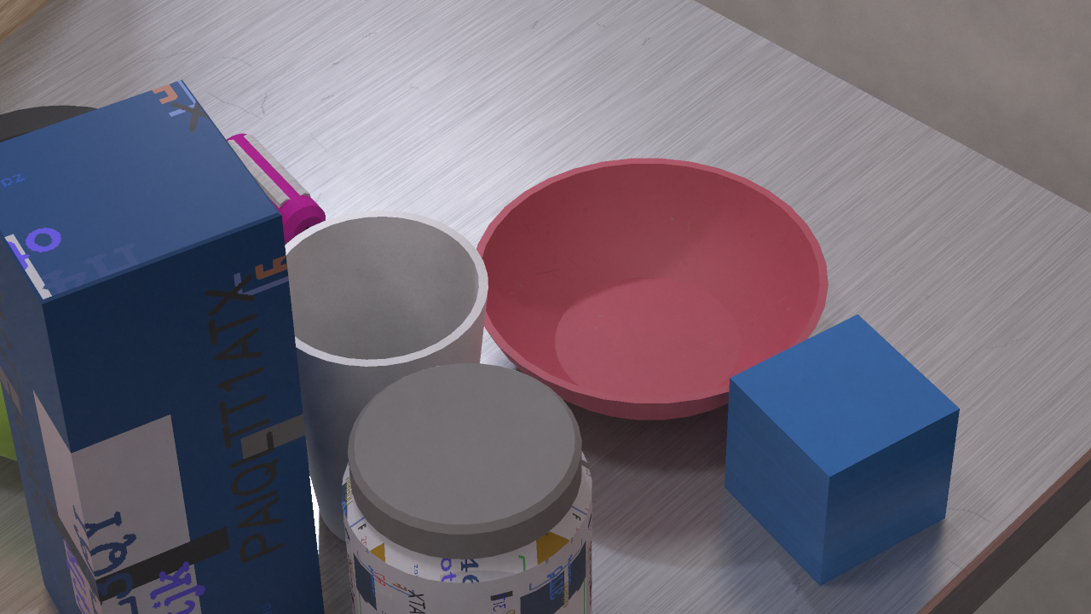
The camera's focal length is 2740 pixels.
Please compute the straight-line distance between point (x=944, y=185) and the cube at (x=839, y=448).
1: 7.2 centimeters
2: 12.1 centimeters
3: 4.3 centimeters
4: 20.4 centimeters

4

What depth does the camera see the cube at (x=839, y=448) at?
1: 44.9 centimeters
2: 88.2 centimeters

2

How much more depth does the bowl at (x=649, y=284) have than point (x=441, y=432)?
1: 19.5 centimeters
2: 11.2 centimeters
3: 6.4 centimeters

1

